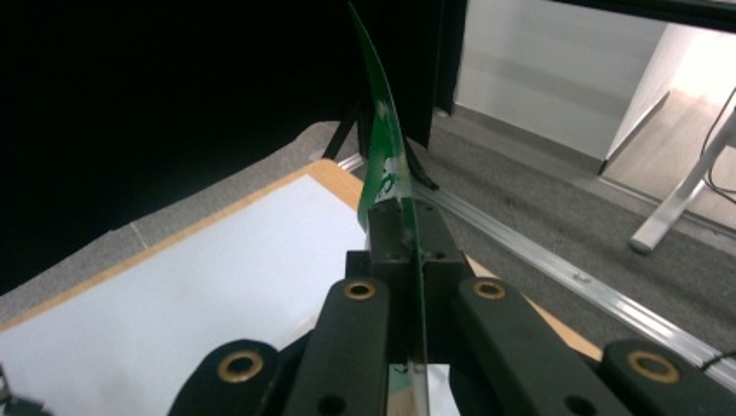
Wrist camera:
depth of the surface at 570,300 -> 1.17 meters
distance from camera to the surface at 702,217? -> 1.38 meters
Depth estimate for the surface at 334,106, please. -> 1.60 meters
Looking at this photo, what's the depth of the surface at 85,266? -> 1.34 meters
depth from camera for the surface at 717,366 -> 0.99 meters
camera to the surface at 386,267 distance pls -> 0.08 meters
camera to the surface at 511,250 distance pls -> 1.33 meters
